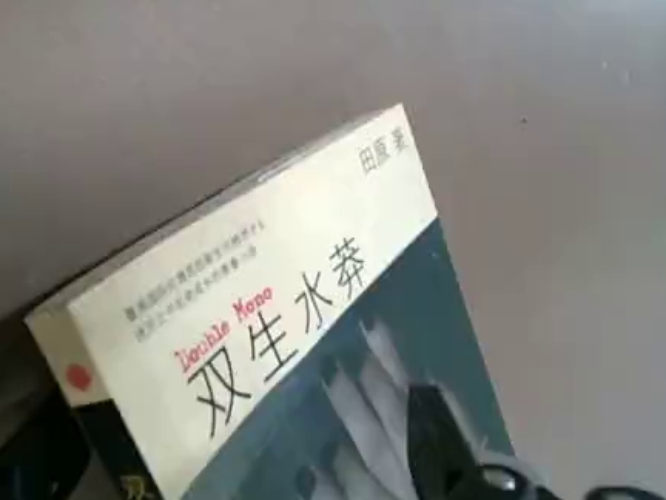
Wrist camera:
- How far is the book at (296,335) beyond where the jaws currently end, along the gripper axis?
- 1.5 centimeters
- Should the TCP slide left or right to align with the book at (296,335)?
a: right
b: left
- a
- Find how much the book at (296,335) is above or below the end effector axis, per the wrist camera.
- Up by 1.1 centimeters
